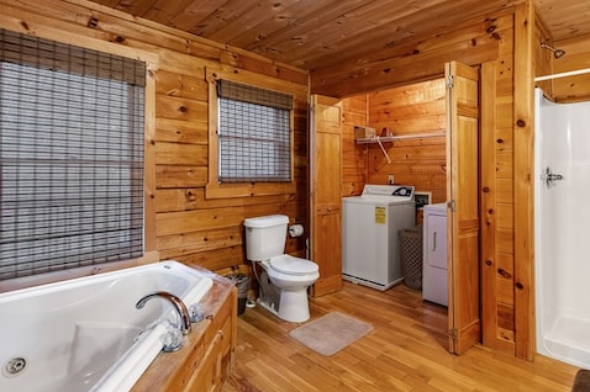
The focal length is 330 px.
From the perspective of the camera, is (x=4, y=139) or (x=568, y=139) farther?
(x=568, y=139)

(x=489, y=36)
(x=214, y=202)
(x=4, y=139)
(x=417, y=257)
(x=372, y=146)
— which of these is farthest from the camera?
(x=372, y=146)

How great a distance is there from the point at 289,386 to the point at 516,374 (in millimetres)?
1317

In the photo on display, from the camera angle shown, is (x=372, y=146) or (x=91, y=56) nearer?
(x=91, y=56)

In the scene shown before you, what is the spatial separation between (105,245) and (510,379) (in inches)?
100

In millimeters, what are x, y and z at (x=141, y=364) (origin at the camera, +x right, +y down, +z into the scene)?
(-500, 543, 1111)

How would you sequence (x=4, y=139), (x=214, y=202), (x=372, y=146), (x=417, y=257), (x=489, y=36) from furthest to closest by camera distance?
(x=372, y=146)
(x=417, y=257)
(x=214, y=202)
(x=489, y=36)
(x=4, y=139)

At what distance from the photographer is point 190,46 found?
248 centimetres

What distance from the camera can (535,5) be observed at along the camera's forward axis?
6.50ft

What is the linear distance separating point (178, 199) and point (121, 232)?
45 centimetres

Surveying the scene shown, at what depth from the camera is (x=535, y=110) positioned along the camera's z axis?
2031 millimetres

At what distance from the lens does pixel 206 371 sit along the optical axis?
1.50 meters

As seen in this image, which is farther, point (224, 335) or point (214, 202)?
point (214, 202)

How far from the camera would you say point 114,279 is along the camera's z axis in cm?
195

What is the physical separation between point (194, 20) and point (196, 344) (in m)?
2.06

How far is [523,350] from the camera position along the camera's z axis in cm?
211

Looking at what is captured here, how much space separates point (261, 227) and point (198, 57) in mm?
1459

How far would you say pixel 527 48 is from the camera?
1.97 meters

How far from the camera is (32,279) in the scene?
6.16 ft

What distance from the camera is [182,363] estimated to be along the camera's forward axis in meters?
1.19

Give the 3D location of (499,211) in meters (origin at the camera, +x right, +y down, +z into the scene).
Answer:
(1.35, 0.09, 2.19)

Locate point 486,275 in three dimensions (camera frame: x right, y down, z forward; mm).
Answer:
(1296, 530, 2261)

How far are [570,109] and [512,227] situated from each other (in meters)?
1.15
